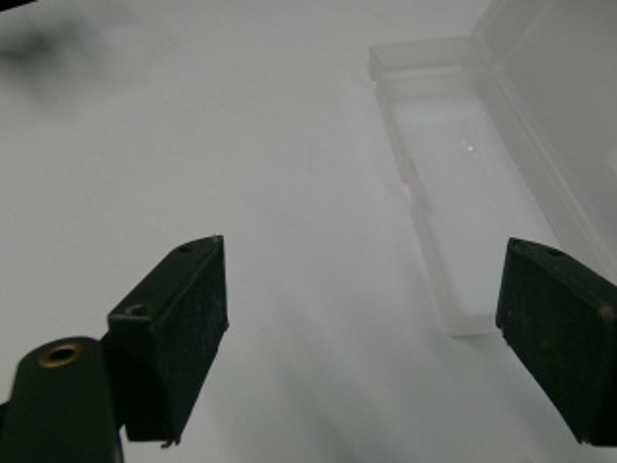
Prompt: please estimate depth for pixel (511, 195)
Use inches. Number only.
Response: 8.9

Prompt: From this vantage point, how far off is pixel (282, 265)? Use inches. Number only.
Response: 8.3

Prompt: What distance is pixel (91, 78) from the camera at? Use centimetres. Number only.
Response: 33.0

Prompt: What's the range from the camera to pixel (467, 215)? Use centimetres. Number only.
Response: 22.0

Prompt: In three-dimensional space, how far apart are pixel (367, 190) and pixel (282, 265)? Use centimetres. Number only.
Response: 6.6

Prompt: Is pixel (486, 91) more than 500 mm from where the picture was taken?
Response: no

